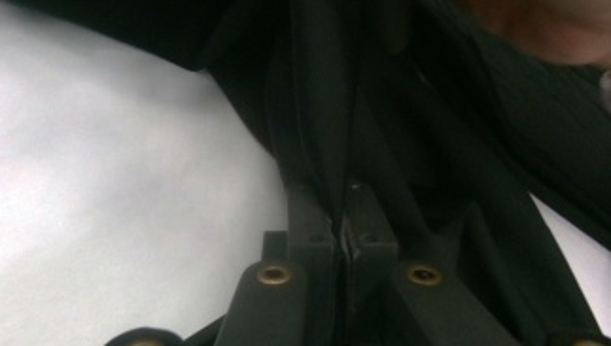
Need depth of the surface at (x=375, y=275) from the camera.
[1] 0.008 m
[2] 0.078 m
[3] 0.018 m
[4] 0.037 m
2
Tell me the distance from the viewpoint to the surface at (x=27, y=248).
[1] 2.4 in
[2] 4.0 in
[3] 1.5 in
2
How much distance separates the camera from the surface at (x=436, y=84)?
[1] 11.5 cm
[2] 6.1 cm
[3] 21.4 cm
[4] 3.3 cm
3
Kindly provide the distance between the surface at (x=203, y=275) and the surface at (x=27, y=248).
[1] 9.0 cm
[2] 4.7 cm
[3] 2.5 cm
2
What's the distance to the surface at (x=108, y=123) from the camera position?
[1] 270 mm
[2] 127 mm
2
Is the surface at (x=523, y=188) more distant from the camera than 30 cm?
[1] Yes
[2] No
2
